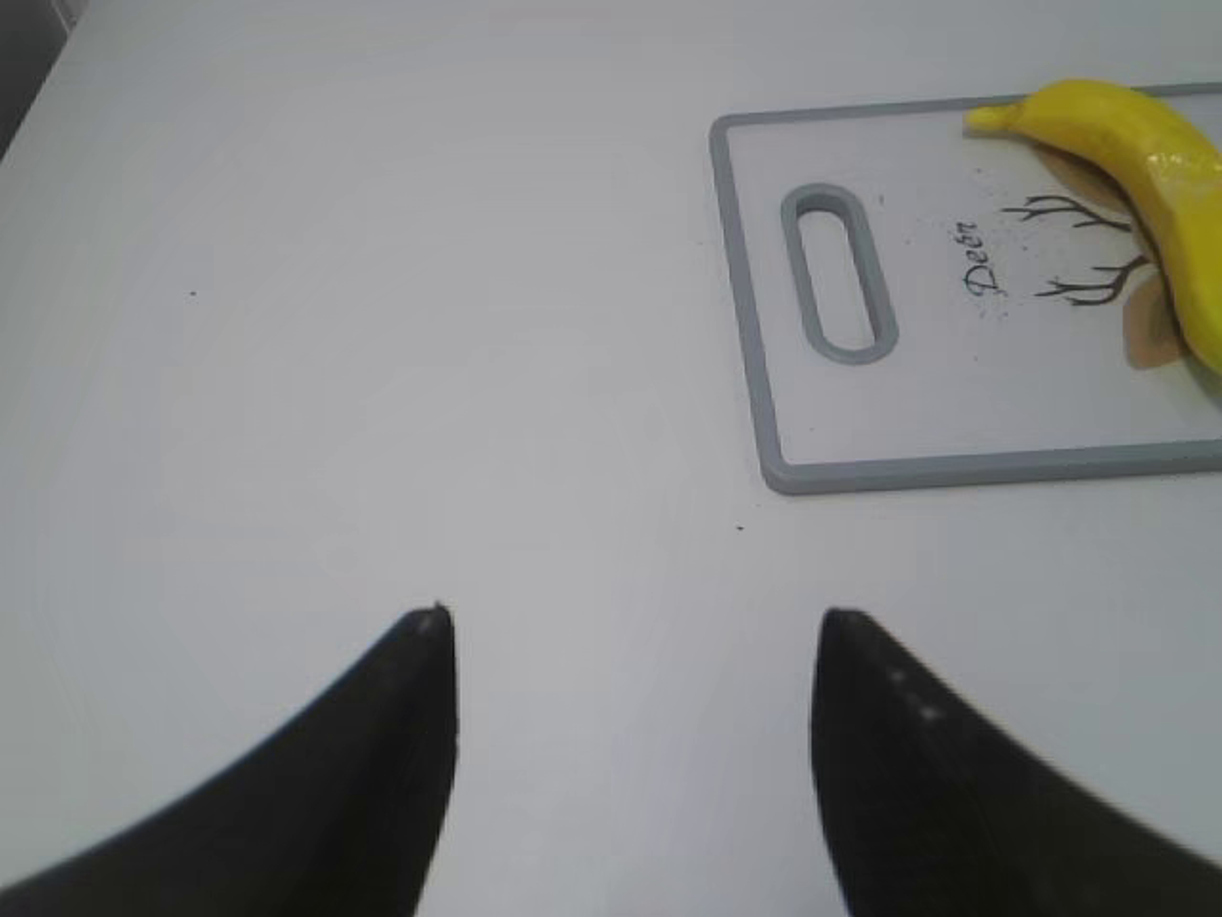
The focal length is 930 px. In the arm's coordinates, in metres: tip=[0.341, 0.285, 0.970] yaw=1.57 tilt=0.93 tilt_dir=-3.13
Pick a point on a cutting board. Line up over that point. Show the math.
Cutting board: pixel (957, 319)
Where the gripper would land: (630, 894)
Gap right in the image: about 0.144 m
Gap up in the image: about 0.228 m
Image right, in the arm's axes = (cos(yaw), sin(yaw)) = (cos(1.57), sin(1.57)) = (0.001, 1.000)
Image up, in the arm's axes = (-sin(yaw), cos(yaw)) = (-1.000, 0.001)
Move = gap right * image right + gap up * image up = 0.144 * (0.001, 1.000) + 0.228 * (-1.000, 0.001) = (-0.228, 0.144) m
Goal = tip + move = (0.341, 0.285) + (-0.228, 0.144) = (0.113, 0.429) m
Distance to move = sqrt((-0.228)^2 + 0.144^2) = 0.270 m
Lined up before moving (within 0.02 m)? 0.270 >= 0.02, so no
